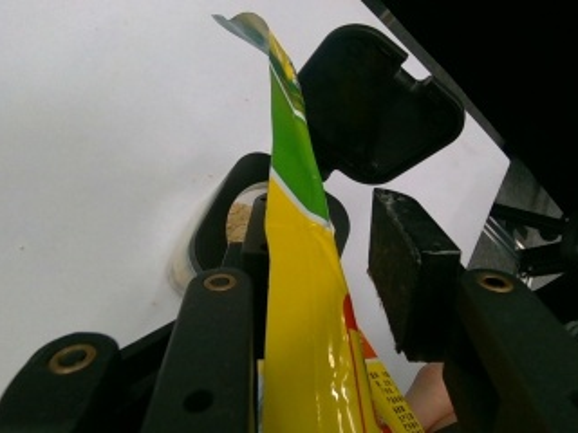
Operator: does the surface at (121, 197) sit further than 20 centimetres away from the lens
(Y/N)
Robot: Y
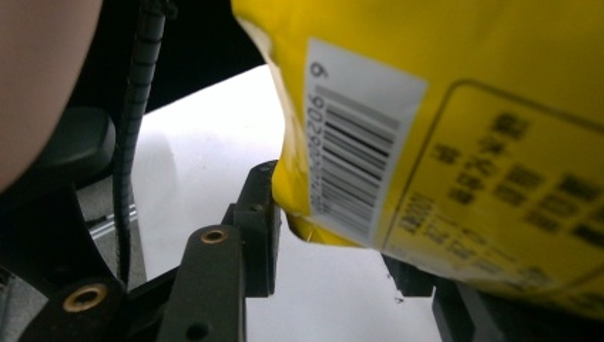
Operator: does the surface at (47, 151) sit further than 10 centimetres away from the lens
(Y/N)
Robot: Y
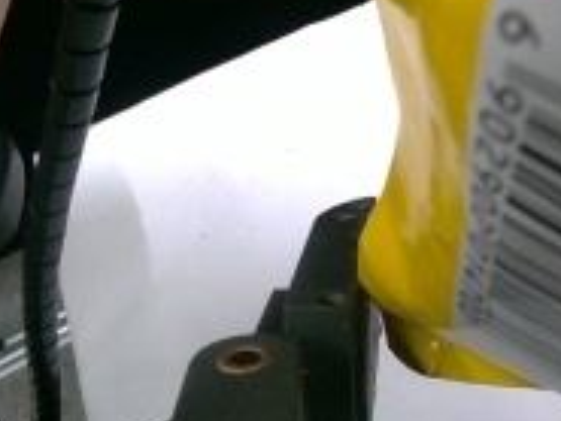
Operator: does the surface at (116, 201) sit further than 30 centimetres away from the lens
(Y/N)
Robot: Y
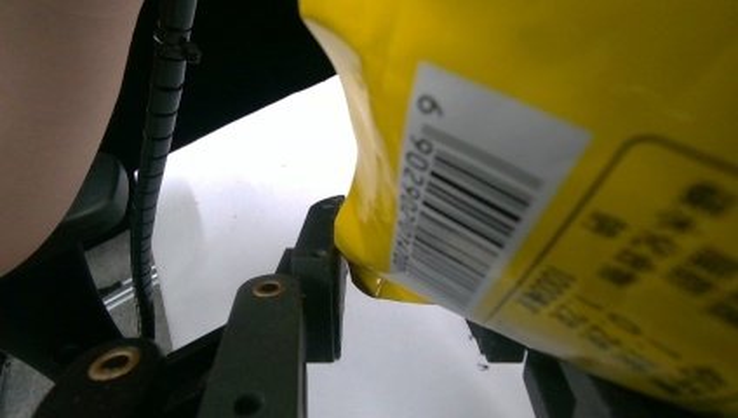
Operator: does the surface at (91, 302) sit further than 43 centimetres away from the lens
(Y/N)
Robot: N
